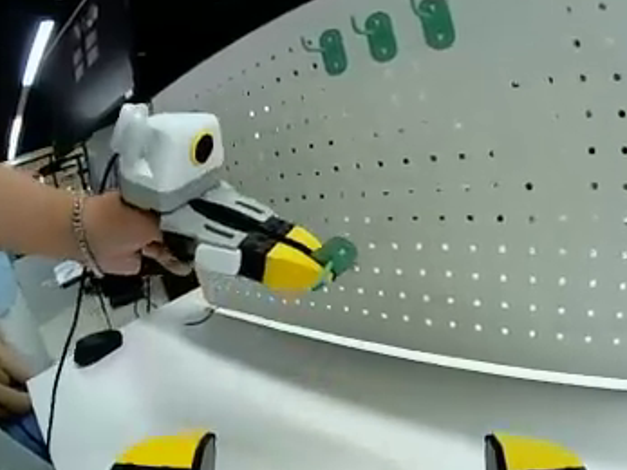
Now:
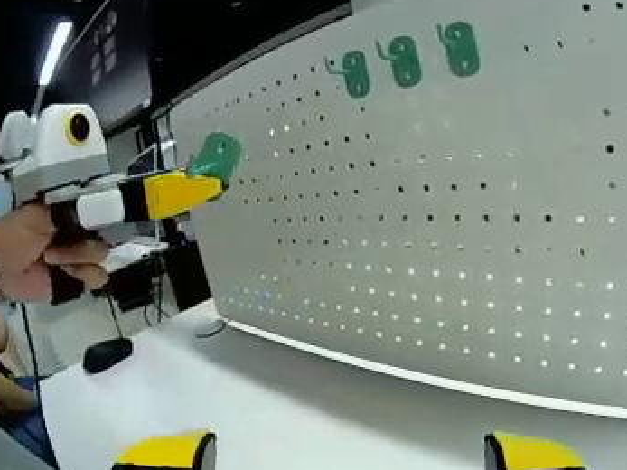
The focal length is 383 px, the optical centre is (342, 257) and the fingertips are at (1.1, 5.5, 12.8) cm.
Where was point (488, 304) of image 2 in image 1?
[473, 275]
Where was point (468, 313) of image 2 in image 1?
[453, 285]
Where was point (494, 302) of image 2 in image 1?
[478, 273]
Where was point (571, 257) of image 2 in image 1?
[554, 225]
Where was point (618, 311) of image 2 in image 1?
[604, 279]
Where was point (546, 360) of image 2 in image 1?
[534, 331]
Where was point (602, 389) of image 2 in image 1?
[593, 359]
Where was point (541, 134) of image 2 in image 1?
[518, 102]
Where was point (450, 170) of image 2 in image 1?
[429, 142]
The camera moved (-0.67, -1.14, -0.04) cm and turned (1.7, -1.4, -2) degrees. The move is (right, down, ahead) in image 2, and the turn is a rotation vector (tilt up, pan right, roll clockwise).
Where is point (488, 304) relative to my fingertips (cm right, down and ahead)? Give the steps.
In image 1: (473, 275)
Lens distortion: too large to triangulate
Estimated depth ≈ 31.6 cm
Right of the camera ≈ 12.8 cm
Down from the camera ≈ 4.1 cm
Offset = (right, down, depth) - fingertips = (12.8, 4.1, 31.6) - (1.1, 5.5, 12.8) = (11.7, -1.4, 18.8) cm
Would the fingertips close on that exact spot? no
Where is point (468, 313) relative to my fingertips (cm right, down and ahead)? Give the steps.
In image 1: (453, 285)
Lens distortion: too large to triangulate
Estimated depth ≈ 33.1 cm
Right of the camera ≈ 11.4 cm
Down from the camera ≈ 5.1 cm
Offset = (right, down, depth) - fingertips = (11.4, 5.1, 33.1) - (1.1, 5.5, 12.8) = (10.3, -0.4, 20.3) cm
Would the fingertips close on that exact spot? no
